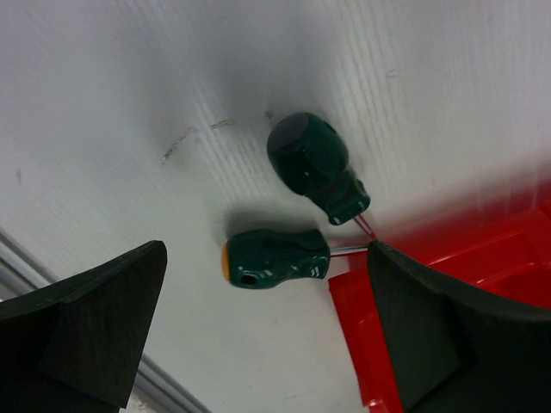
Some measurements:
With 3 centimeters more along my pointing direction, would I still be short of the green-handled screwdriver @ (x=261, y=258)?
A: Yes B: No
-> B
